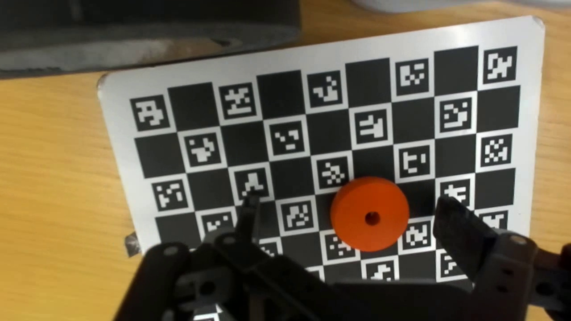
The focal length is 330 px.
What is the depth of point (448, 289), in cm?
9.3
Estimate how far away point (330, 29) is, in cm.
15.1
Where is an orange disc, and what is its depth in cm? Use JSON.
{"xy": [370, 214], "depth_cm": 16.4}
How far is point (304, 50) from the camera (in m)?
0.144
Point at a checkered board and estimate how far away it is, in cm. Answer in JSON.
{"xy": [285, 174], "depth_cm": 15.9}
